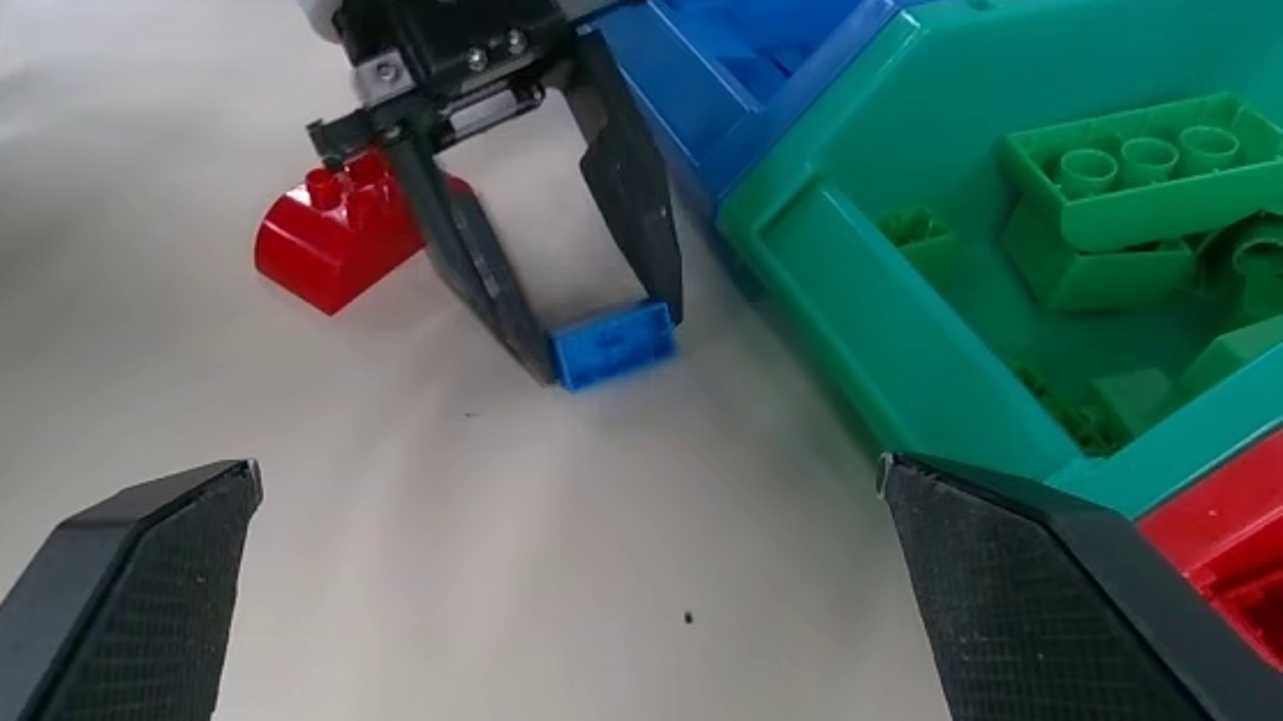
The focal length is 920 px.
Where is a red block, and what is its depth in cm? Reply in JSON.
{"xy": [336, 234], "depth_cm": 24.5}
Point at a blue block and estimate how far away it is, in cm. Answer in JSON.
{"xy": [602, 350], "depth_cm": 22.8}
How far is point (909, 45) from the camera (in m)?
0.201
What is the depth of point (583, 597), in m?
0.196
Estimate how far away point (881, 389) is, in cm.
19.4
